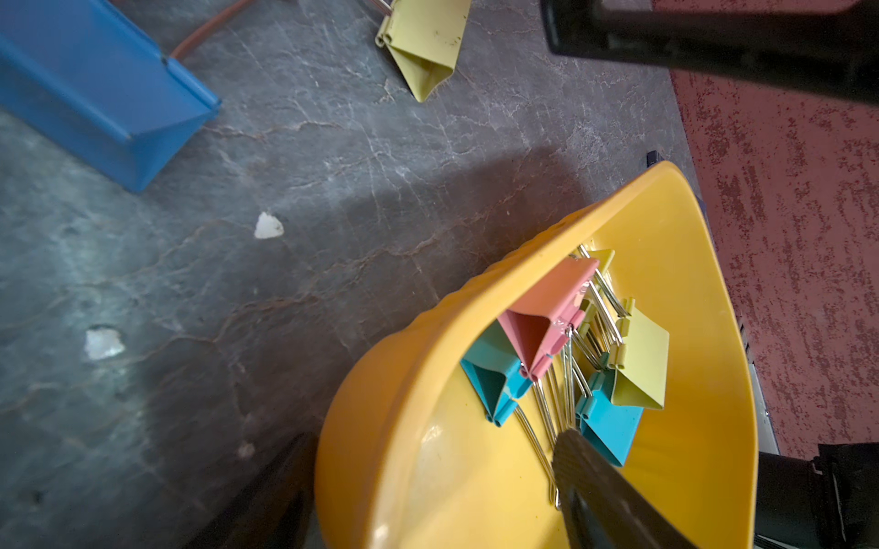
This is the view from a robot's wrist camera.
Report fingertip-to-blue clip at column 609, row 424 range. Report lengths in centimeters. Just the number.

12.2

